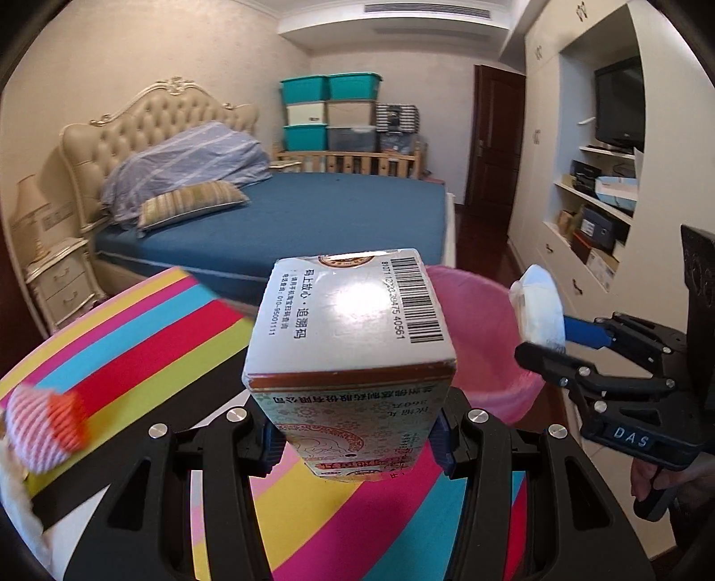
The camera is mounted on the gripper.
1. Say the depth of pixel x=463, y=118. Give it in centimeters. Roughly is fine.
Approx. 284 centimeters
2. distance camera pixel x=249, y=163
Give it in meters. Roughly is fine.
Approx. 1.71 meters
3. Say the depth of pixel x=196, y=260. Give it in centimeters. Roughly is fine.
Approx. 82 centimeters
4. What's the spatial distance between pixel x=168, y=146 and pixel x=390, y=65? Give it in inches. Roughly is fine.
Approx. 121 inches
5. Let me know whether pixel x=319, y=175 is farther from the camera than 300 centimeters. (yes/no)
No
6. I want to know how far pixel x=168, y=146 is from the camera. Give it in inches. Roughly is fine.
Approx. 47 inches
